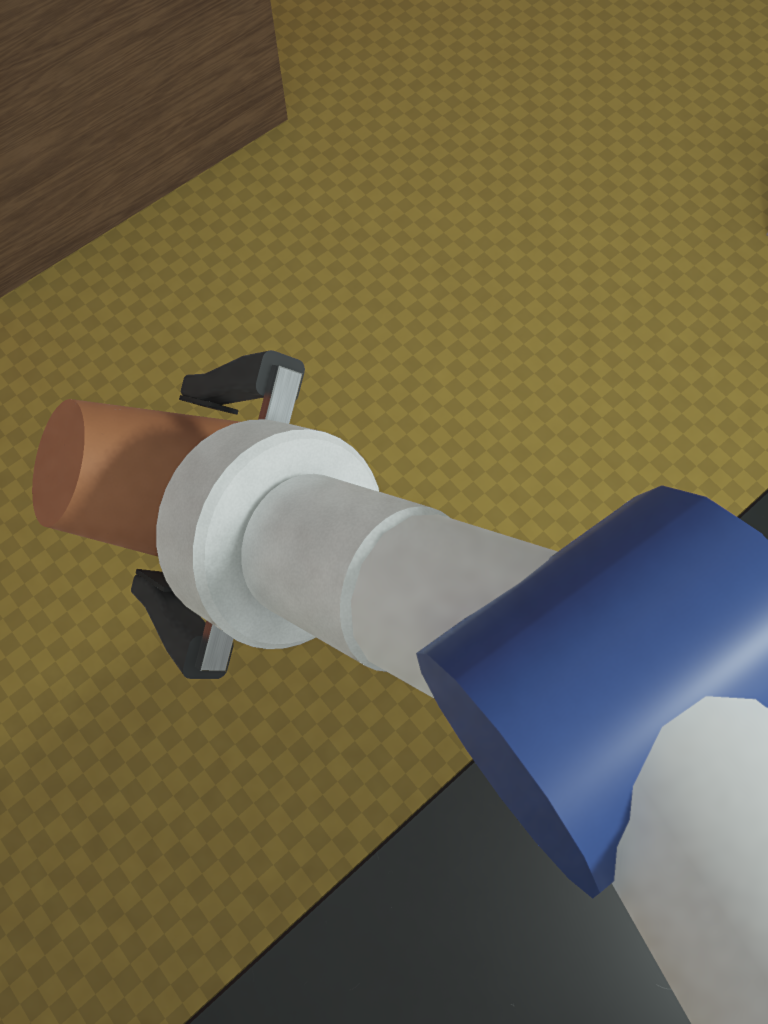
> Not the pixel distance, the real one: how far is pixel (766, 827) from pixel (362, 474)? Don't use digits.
Nineteen centimetres
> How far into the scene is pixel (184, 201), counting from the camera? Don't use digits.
One hundred ninety centimetres
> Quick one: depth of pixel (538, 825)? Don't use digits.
Seventeen centimetres
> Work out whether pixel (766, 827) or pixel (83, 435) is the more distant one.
Pixel (83, 435)
